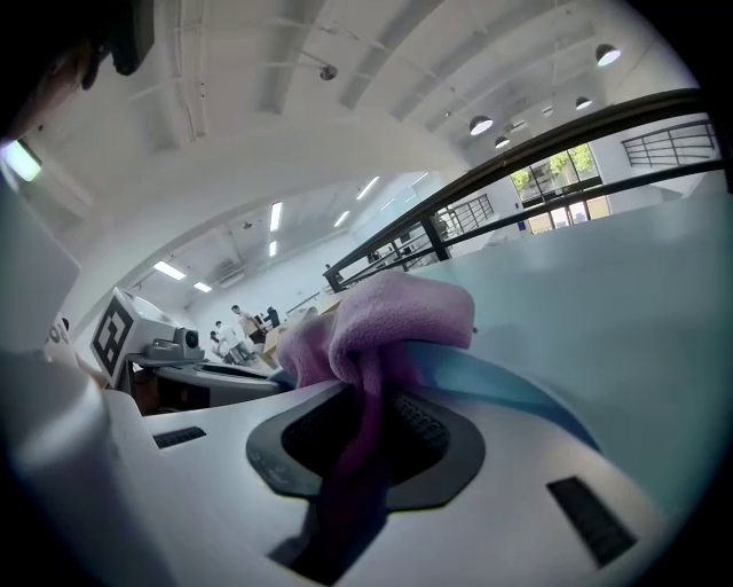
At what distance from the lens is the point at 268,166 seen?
1.683 metres

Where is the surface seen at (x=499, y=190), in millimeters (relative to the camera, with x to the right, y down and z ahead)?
(4702, -3764, 4733)

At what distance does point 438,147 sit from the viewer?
386.5 centimetres

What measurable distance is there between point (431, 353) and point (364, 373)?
0.131 feet

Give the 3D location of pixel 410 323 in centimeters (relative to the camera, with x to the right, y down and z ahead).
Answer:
(2.3, 1.5, 9.1)

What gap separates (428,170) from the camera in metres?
3.604

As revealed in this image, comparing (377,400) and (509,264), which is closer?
(377,400)

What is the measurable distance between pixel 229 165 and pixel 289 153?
0.802 meters

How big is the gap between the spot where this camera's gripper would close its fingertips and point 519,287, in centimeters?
29.6

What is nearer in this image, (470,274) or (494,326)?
(494,326)

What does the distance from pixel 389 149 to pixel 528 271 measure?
3.940 metres

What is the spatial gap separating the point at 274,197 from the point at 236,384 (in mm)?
2401

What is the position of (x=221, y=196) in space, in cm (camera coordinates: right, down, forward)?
(-161.6, -109.4, 140.2)

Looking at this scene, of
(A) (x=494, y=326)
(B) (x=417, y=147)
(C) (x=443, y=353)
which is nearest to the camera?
(C) (x=443, y=353)

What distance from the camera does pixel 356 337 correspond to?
0.308 feet

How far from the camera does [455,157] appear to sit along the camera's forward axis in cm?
437.2

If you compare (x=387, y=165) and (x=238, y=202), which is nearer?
(x=238, y=202)

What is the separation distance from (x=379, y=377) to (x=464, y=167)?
7.275 m

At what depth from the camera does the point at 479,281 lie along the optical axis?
33.6 centimetres

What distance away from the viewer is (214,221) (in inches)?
56.01

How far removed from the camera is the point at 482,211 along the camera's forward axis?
4794 mm

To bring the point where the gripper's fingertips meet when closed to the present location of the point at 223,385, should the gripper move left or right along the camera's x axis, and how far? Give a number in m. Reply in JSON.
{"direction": "left", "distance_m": 0.101}

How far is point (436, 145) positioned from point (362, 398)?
240.57 inches

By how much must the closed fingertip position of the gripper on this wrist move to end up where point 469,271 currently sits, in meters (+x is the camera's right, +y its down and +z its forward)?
(0.275, -0.119, 0.314)

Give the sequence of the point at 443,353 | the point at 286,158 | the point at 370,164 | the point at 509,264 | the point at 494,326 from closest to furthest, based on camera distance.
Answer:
the point at 443,353, the point at 494,326, the point at 509,264, the point at 286,158, the point at 370,164

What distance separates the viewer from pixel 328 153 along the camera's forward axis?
2145 millimetres
